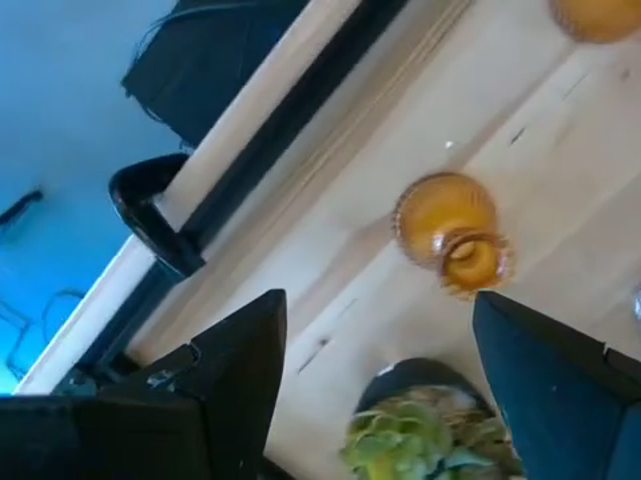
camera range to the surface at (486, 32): 10in
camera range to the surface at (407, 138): 11in
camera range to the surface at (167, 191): 12in
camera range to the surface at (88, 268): 49in
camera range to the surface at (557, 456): 3in
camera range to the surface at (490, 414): 11in
